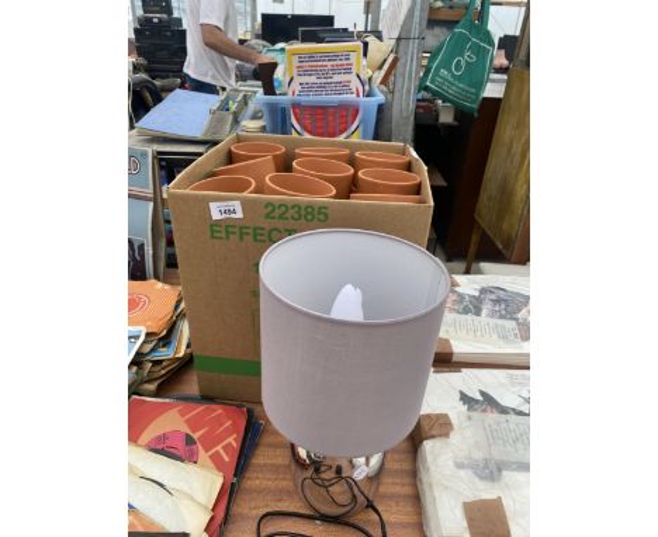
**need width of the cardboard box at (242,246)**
approx. 15.8 inches

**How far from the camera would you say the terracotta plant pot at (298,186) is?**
approx. 37.1 inches

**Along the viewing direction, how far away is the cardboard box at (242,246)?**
approx. 34.6 inches

